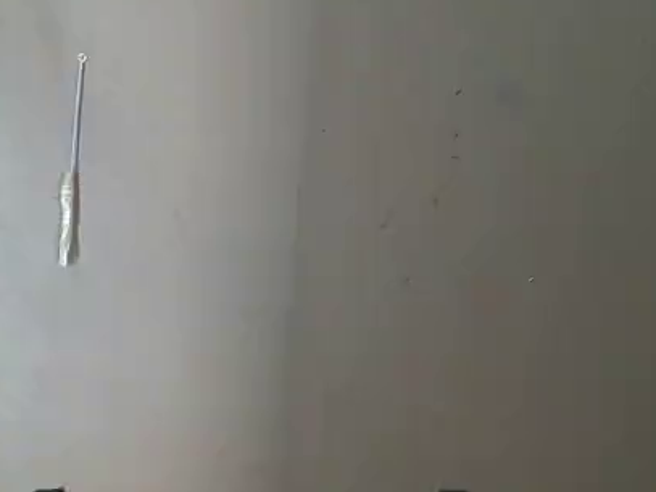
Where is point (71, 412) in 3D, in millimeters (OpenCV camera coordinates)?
(-258, 167, 605)

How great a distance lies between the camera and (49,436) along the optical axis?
1.997ft

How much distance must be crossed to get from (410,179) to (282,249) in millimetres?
133

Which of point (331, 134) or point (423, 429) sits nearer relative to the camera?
point (331, 134)

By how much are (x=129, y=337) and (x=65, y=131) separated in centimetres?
20.3

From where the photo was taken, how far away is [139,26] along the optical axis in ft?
1.83

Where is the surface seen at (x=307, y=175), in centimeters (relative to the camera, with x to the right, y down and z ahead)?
(-2.0, -6.4, 57.5)

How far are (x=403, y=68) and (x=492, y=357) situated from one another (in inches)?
10.98

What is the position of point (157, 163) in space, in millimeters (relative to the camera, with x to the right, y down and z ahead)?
(-158, -76, 573)

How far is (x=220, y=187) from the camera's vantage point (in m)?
0.58

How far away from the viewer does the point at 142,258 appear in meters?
0.58

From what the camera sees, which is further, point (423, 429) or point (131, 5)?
point (423, 429)

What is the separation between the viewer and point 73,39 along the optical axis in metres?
0.56

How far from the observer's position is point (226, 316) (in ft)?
1.94

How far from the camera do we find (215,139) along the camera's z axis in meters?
0.57

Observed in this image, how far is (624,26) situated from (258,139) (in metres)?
0.33

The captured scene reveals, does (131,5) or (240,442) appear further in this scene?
(240,442)

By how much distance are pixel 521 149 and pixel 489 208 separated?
5.9 centimetres

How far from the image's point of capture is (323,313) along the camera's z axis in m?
0.59

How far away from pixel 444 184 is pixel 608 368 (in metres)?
0.24

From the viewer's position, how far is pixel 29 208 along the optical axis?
57.8cm
